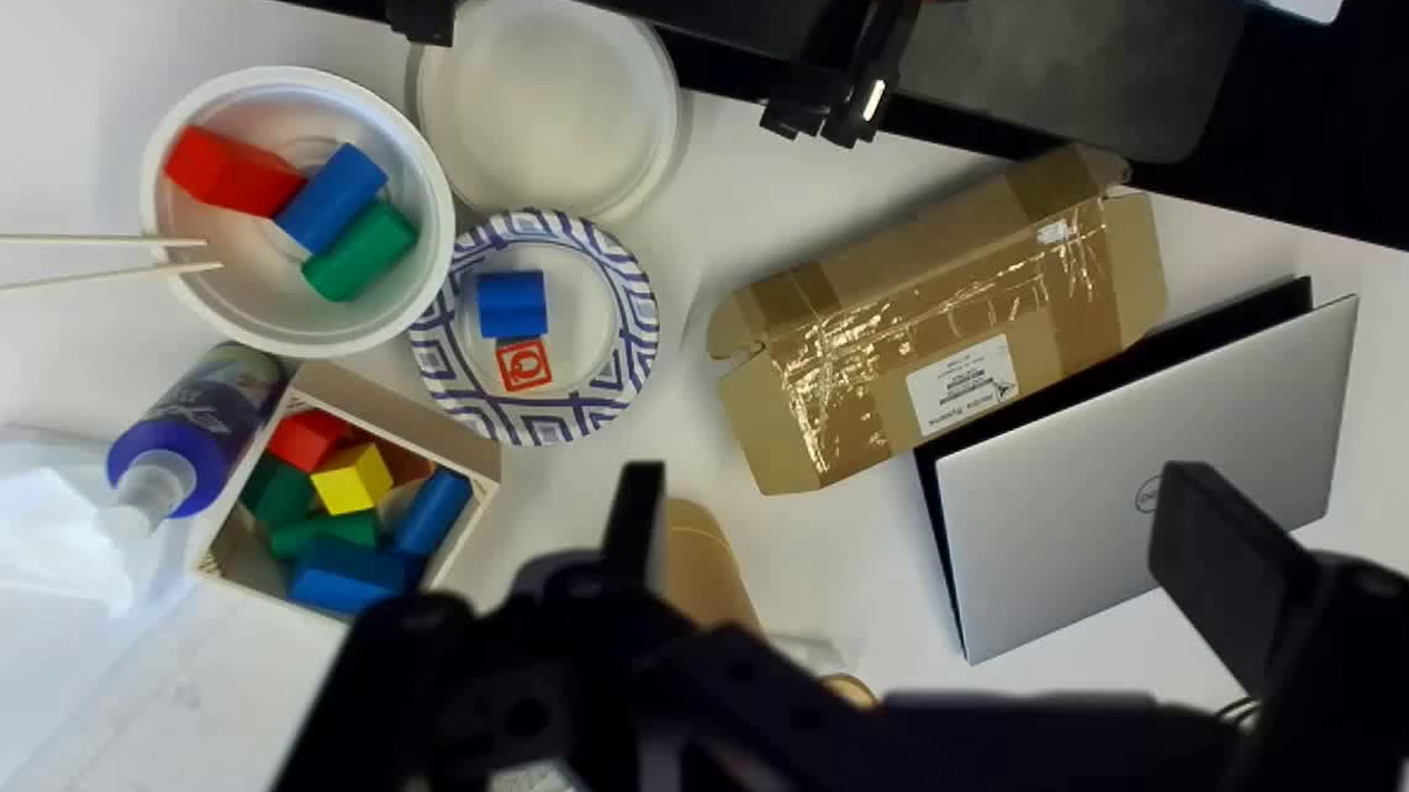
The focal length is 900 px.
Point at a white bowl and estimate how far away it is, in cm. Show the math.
Location: (289, 109)
Edges: (297, 68), (297, 357)
Size in the image = 357 - 68 = 289 px
True size ≈ 15.3 cm
Distance = focal length × true size / size in the image = 900 × 15.3 / 289 = 47.6 cm
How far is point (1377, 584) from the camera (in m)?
0.12
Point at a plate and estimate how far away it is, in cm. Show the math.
Location: (601, 343)
Edges: (484, 434), (597, 227)
Size in the image = √((597 - 484)² + (434 - 227)²) = 236 px
True size ≈ 14.9 cm
Distance = focal length × true size / size in the image = 900 × 14.9 / 236 = 56.8 cm
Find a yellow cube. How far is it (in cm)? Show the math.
Location: (354, 481)
Edges: (338, 451), (365, 508)
Size in the image = √((365 - 338)² + (508 - 451)²) = 63 px
True size ≈ 3.8 cm
Distance = focal length × true size / size in the image = 900 × 3.8 / 63 = 54.3 cm
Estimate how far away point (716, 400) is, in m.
0.64
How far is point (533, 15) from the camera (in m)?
0.53
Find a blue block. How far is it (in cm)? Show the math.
Location: (343, 185)
Edges: (294, 239), (369, 159)
Size in the image = √((369 - 294)² + (239 - 159)²) = 110 px
True size ≈ 6.0 cm
Distance = focal length × true size / size in the image = 900 × 6.0 / 110 = 49.1 cm
